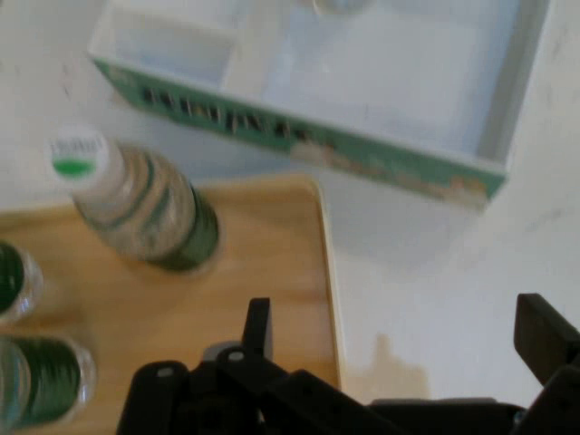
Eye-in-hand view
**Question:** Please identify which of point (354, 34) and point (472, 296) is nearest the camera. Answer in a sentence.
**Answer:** Depth-wise, of point (354, 34) and point (472, 296), the nearer is point (472, 296).

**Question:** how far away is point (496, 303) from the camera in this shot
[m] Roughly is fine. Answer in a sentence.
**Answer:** The image puts point (496, 303) at a depth of 0.39 m.

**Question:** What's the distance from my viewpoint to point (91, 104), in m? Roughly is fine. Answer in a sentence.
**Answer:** The depth of point (91, 104) is 0.48 m.

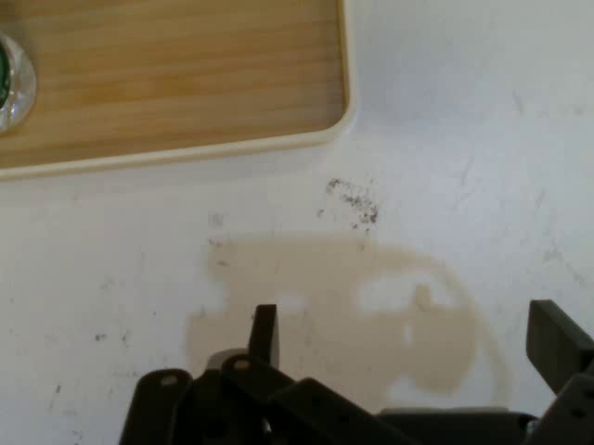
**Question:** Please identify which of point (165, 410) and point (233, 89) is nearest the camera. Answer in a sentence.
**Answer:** Depth-wise, of point (165, 410) and point (233, 89), the nearer is point (165, 410).

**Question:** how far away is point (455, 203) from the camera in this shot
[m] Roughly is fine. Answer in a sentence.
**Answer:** The image puts point (455, 203) at a depth of 0.31 m.

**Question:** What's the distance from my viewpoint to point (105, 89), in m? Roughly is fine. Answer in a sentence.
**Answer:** The depth of point (105, 89) is 0.34 m.

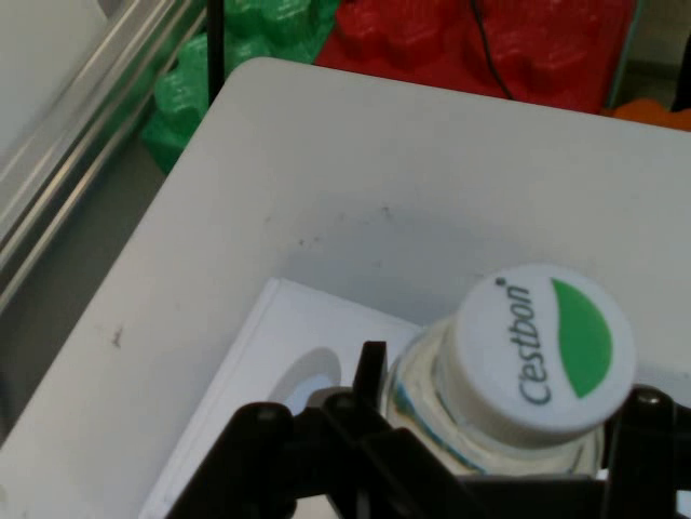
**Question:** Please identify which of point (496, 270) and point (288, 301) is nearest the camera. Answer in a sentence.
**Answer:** Depth-wise, of point (496, 270) and point (288, 301), the nearer is point (288, 301).

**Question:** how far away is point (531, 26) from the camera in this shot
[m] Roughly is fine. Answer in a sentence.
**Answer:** The image puts point (531, 26) at a depth of 0.76 m.

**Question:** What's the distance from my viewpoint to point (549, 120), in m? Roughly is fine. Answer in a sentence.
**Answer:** The depth of point (549, 120) is 0.54 m.

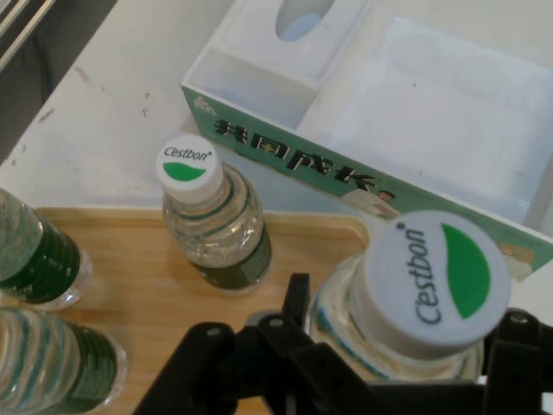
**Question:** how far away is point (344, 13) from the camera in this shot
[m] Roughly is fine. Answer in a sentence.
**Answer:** The image puts point (344, 13) at a depth of 0.43 m.

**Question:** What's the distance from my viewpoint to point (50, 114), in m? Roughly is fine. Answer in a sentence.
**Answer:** The depth of point (50, 114) is 0.51 m.

